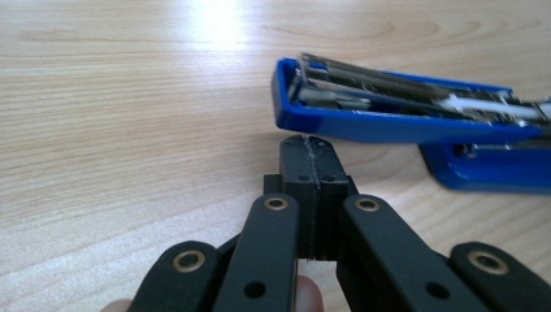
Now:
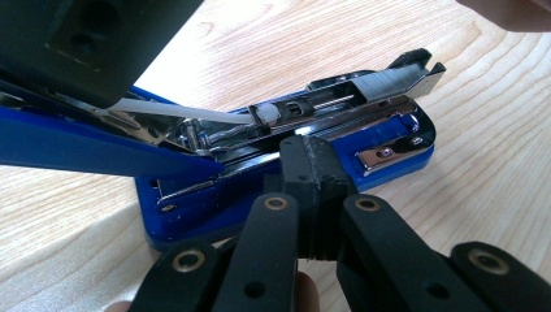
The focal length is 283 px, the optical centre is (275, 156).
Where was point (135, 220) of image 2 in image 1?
[418, 158]
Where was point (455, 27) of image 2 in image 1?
out of view
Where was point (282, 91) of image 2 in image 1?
hidden
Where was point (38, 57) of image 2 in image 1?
moved
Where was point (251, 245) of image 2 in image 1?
on the gripper
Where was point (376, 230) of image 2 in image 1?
on the gripper
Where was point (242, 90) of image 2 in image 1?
hidden
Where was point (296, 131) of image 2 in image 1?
out of view
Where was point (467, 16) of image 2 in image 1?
out of view
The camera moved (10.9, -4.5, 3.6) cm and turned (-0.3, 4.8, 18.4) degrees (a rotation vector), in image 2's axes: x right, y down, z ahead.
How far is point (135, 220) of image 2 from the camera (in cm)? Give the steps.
Same point in image 1: (418, 158)
Lens distortion: small
Without the rotation = (418, 158) rotated by (0.3, -4.8, -18.4) degrees = (383, 117)
Shift in x = 383 - 135 = 248 px
Pixels from centre = 383 - 275 = 108 px
Depth = (focal length · move right - pixels from centre · move ahead) / shift = (283 · 10.9 - 108 · 3.6) / 248 = (3084.7 - 388.8) / 248 = 2695.9 / 248 = 10.9 cm
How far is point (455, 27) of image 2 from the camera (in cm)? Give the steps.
Same point in image 1: out of view, so can't triangulate
Depth by eye ≈ 21.7 cm
